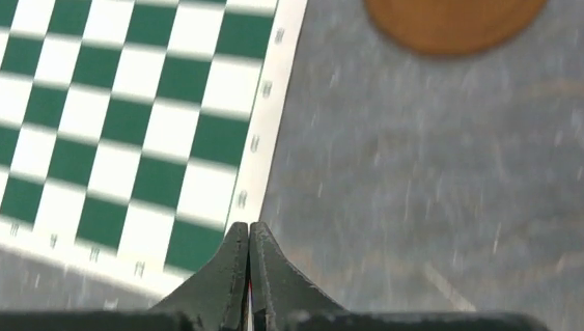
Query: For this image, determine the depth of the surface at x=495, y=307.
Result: Roughly 25.3 centimetres
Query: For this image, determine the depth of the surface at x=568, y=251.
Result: Roughly 25.1 centimetres
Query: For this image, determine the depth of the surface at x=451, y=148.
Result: Roughly 27.1 centimetres
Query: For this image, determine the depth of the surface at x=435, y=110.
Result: Roughly 27.6 centimetres
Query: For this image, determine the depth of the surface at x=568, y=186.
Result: Roughly 25.6 centimetres
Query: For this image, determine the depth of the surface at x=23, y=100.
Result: Roughly 33.7 centimetres
